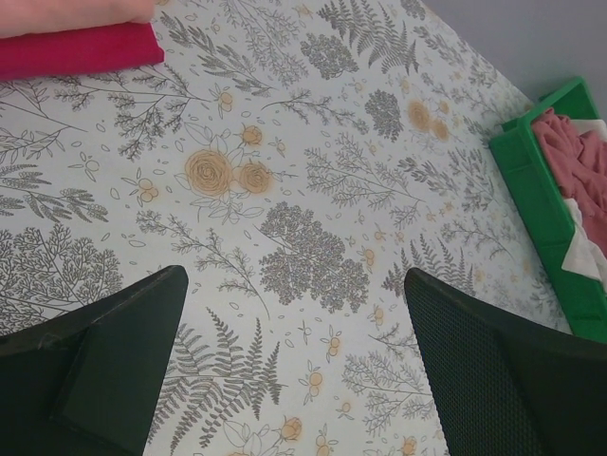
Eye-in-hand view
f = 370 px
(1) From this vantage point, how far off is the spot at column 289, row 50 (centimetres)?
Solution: 37.0 cm
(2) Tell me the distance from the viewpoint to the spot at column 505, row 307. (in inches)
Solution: 19.2 in
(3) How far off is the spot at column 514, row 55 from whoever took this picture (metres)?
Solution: 0.577 m
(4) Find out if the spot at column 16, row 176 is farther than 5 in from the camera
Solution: yep
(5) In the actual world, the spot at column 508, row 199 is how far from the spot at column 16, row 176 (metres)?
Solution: 0.571 m
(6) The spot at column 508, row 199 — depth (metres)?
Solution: 0.533 m
